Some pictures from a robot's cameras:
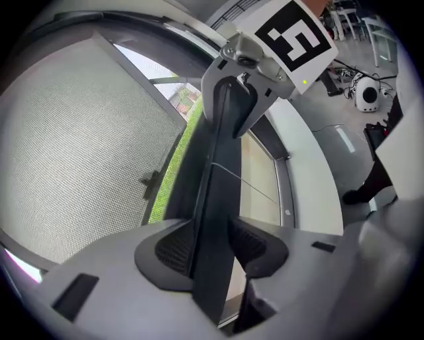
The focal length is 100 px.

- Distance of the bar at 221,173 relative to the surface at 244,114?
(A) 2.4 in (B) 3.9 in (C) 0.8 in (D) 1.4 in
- (B) 3.9 in
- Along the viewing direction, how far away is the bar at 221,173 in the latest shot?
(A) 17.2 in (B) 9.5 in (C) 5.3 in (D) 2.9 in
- (C) 5.3 in
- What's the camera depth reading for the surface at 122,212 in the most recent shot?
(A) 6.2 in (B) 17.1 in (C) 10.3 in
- (C) 10.3 in
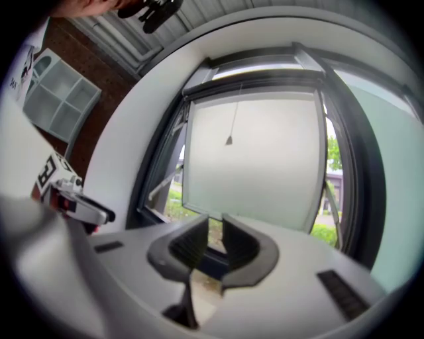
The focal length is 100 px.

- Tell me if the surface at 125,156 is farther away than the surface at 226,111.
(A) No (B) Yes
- (A) No
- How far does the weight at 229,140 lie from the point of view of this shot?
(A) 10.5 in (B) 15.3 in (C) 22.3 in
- (C) 22.3 in
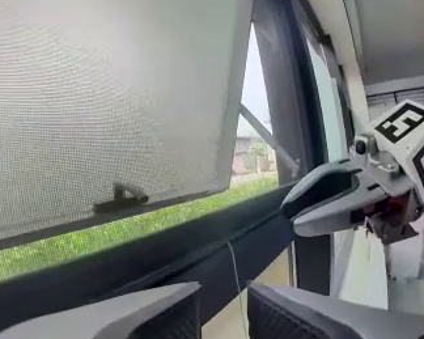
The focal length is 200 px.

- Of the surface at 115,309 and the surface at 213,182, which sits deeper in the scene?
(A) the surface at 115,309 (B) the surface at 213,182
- (B) the surface at 213,182
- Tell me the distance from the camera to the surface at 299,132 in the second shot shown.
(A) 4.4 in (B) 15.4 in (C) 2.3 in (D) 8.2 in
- (B) 15.4 in
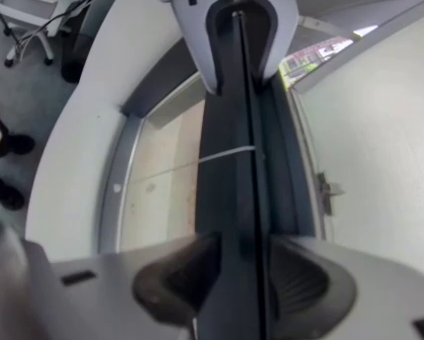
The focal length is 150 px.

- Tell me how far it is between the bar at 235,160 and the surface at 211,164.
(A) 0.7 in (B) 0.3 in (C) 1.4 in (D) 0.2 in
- (C) 1.4 in
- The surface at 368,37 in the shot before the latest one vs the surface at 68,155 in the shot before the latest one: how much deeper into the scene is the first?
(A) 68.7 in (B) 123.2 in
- (A) 68.7 in
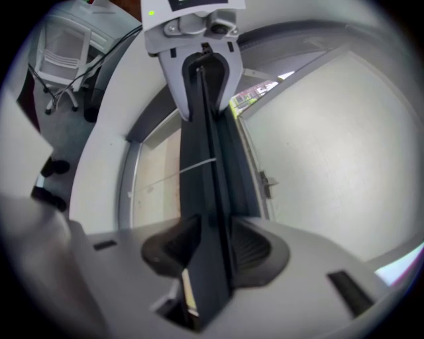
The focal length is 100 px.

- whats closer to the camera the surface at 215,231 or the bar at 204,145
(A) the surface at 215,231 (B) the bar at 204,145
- (A) the surface at 215,231
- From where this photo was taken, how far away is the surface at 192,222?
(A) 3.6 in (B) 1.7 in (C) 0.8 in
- (A) 3.6 in
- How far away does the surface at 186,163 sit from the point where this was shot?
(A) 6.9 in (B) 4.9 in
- (A) 6.9 in
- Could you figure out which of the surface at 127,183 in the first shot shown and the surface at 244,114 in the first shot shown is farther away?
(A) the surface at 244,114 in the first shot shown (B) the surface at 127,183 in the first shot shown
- (B) the surface at 127,183 in the first shot shown
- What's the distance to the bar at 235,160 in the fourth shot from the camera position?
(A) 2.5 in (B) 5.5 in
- (B) 5.5 in
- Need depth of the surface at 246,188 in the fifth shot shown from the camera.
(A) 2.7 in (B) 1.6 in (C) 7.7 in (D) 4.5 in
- (D) 4.5 in
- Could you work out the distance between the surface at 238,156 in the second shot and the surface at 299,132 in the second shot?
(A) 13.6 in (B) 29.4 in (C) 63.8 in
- (A) 13.6 in
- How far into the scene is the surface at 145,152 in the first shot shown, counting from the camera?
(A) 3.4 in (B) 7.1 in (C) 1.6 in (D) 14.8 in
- (D) 14.8 in
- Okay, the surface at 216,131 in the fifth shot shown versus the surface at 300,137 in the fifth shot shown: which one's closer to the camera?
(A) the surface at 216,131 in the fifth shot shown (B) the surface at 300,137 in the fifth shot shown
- (A) the surface at 216,131 in the fifth shot shown
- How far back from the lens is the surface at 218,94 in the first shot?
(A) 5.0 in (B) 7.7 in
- (A) 5.0 in
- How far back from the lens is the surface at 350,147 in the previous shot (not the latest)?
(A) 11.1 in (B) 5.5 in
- (A) 11.1 in
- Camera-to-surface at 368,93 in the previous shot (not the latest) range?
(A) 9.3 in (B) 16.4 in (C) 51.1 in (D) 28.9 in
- (A) 9.3 in
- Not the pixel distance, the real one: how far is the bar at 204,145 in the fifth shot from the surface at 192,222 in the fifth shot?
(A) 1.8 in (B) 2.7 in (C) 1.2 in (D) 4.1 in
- (D) 4.1 in
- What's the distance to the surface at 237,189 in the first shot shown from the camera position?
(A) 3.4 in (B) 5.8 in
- (B) 5.8 in
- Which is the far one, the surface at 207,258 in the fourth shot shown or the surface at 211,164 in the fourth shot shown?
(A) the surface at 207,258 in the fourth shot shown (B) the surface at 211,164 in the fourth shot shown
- (B) the surface at 211,164 in the fourth shot shown
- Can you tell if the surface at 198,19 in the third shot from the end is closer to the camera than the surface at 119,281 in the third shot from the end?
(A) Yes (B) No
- (B) No
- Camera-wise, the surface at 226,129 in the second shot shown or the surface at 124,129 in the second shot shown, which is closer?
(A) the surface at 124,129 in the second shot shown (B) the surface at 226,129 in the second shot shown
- (A) the surface at 124,129 in the second shot shown
